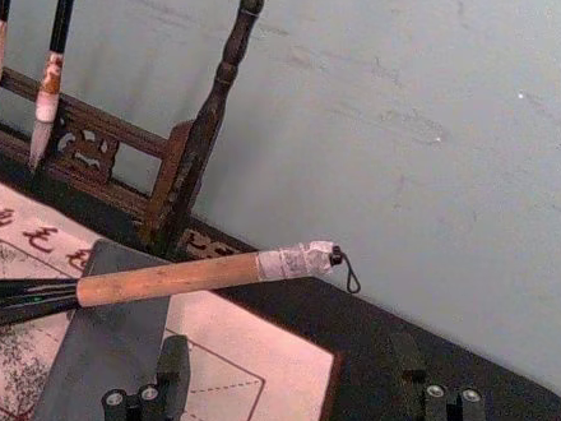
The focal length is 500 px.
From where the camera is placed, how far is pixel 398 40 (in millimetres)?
364

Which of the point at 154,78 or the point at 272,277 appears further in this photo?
the point at 154,78

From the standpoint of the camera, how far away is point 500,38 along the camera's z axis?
0.347 metres

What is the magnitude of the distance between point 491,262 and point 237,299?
8.15 inches

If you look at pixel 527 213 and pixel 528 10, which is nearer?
pixel 528 10

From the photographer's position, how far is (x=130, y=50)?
41.8cm

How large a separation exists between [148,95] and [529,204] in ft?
1.058

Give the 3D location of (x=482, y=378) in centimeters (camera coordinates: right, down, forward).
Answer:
(16.2, 13.5, 41.1)

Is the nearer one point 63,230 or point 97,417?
point 97,417

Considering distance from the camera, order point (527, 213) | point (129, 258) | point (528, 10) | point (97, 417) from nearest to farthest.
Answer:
point (97, 417)
point (129, 258)
point (528, 10)
point (527, 213)

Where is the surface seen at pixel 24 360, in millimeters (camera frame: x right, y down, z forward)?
(-137, 81, 267)

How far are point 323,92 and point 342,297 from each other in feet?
0.573

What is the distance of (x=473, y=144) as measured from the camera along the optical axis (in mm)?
380

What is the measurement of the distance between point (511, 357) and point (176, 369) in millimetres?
382

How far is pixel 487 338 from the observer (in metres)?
0.440

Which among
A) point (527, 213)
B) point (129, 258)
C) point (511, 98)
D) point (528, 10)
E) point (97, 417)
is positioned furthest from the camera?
point (527, 213)

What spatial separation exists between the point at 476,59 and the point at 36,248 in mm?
336

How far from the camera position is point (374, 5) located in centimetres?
35.8

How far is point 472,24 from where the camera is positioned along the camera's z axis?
0.348 meters

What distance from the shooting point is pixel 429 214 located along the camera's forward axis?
0.410m

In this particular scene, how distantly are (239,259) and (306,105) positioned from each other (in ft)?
0.705

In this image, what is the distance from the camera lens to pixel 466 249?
16.29 inches

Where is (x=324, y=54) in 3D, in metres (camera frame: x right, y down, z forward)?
(0.034, -0.120, 0.380)
